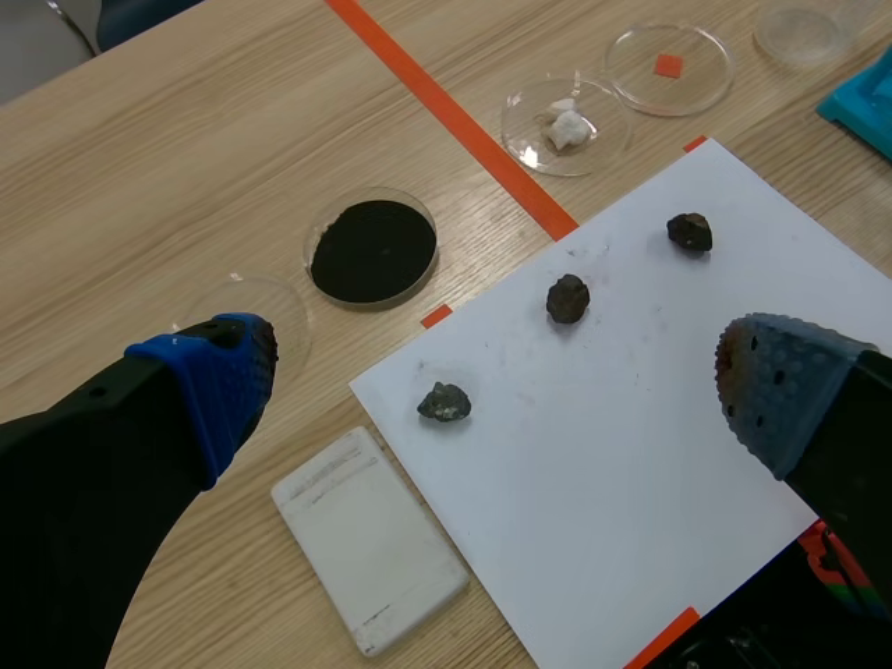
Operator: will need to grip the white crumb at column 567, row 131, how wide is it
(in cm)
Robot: 2.6 cm
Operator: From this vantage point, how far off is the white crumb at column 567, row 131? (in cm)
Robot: 37.4 cm
